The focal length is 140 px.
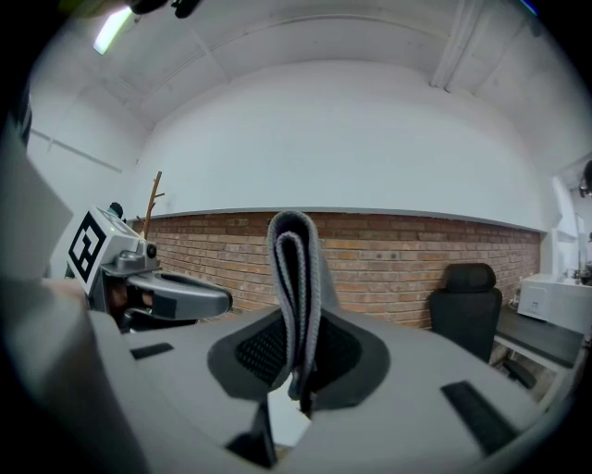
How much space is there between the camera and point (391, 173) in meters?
0.60

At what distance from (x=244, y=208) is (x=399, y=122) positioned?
1.08 metres

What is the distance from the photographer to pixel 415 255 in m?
0.66

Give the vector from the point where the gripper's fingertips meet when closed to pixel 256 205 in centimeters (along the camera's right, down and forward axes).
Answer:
(-21.1, -21.9, 60.2)

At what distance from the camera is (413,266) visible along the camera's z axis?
659mm

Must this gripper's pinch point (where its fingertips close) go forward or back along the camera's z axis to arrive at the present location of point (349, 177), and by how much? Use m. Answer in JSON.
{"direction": "forward", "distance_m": 0.528}

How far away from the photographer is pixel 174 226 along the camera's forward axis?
3.282ft

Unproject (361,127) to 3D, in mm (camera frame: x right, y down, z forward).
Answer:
(361, -629, 646)

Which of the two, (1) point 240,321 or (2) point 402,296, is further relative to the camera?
(2) point 402,296

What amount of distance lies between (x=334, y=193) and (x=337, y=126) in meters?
0.43

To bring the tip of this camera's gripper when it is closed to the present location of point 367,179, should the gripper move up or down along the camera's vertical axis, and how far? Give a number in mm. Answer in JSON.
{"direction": "up", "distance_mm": 336}

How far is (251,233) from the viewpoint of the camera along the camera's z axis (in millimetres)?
848

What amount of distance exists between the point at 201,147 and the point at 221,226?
0.64 meters

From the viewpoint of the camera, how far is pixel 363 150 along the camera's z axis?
634 millimetres

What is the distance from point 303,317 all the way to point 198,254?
1121 mm

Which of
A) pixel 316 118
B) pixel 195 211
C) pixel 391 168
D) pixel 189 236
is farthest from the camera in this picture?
pixel 189 236

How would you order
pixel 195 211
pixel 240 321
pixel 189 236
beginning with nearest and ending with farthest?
pixel 240 321, pixel 195 211, pixel 189 236

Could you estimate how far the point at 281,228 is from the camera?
0.10m

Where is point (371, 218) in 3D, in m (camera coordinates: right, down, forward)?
(0.409, -0.105, 0.730)

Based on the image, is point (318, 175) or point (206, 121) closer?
point (318, 175)

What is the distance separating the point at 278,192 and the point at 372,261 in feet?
2.03

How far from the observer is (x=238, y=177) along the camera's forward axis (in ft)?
2.44

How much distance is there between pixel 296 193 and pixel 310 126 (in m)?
0.44

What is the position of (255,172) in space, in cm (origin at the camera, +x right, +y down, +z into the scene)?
(-23.7, -35.7, 72.4)

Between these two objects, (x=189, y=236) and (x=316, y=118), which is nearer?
(x=316, y=118)

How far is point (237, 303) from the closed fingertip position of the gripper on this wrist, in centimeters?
89.3

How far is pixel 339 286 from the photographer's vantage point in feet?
2.39
